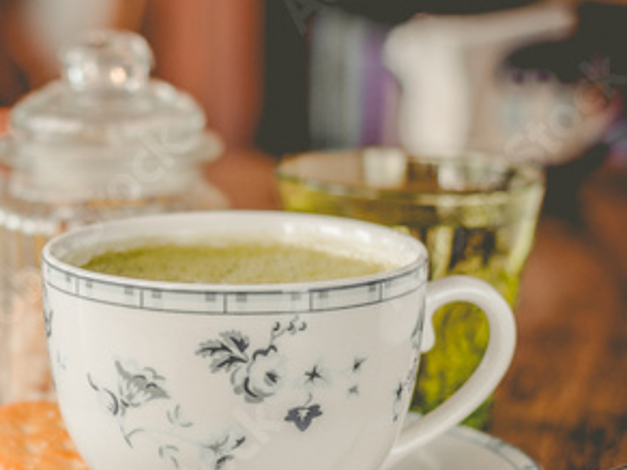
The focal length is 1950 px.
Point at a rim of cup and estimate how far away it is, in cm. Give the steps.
Pixel: (232, 232)
Endpoints: (48, 245), (426, 250)
Apparent size = sqrt((426 - 48)^2 + (250 - 245)^2) = 378 px
Actual size: about 9.4 cm
Distance = focal length * actual size / apparent size = 1950 * 9.4 / 378 = 48.5 cm
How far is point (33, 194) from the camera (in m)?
0.598
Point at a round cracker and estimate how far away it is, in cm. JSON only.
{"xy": [33, 449], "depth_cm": 49.7}
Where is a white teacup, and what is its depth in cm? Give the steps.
Pixel: (250, 370)
Endpoints: (56, 378), (507, 361)
Apparent size = sqrt((507 - 56)^2 + (378 - 361)^2) = 451 px
Actual size: about 10.2 cm
Distance = focal length * actual size / apparent size = 1950 * 10.2 / 451 = 44.1 cm
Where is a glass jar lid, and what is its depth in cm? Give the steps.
Pixel: (106, 110)
Endpoints: (11, 116), (196, 104)
Apparent size = sqrt((196 - 11)^2 + (116 - 104)^2) = 185 px
Actual size: about 5.7 cm
Distance = focal length * actual size / apparent size = 1950 * 5.7 / 185 = 60.1 cm
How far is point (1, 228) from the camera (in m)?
0.600
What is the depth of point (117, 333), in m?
0.441
